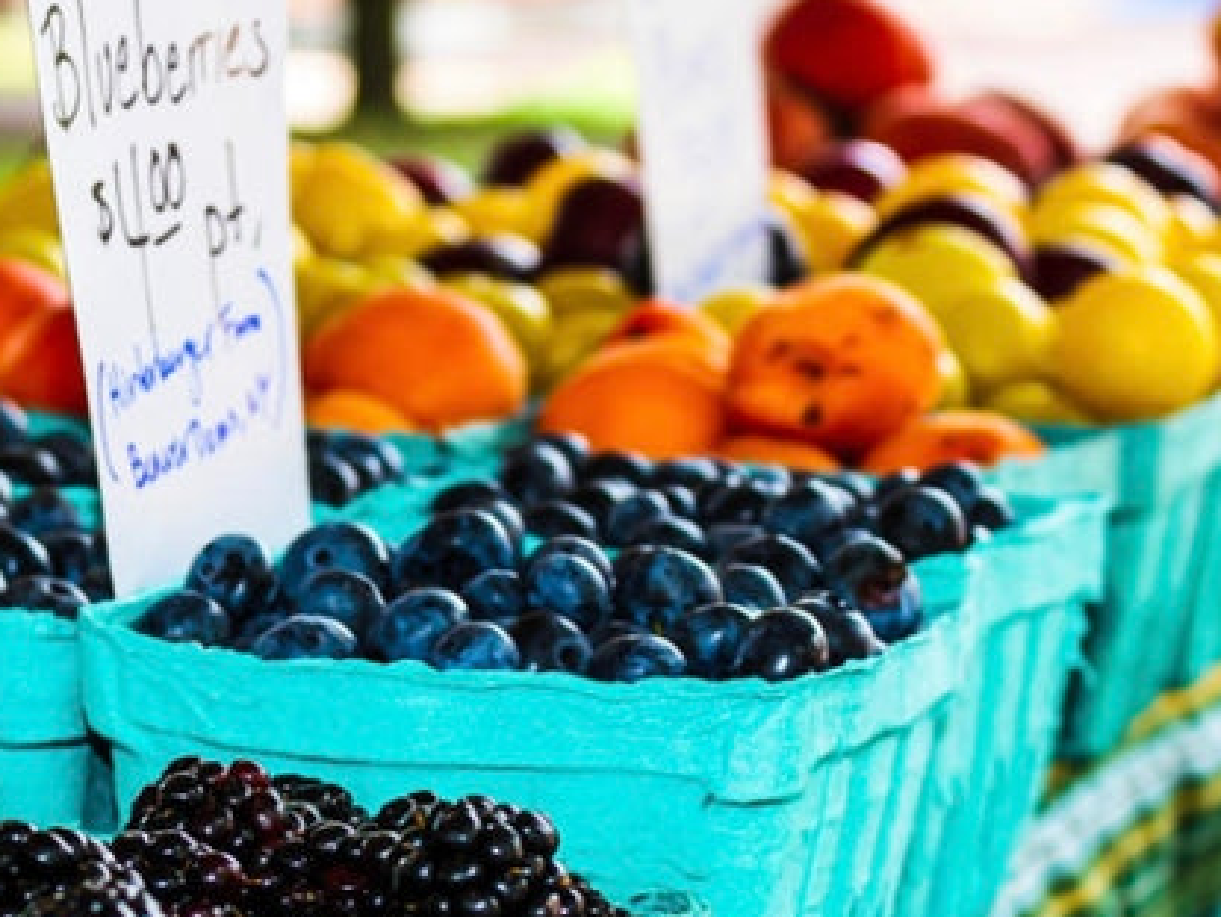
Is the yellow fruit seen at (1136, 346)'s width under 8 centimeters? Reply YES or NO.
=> YES
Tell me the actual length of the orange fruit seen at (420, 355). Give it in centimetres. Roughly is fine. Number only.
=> 5
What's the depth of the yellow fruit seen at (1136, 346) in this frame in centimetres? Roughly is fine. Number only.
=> 90
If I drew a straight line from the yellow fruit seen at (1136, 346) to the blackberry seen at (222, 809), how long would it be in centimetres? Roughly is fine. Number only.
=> 34
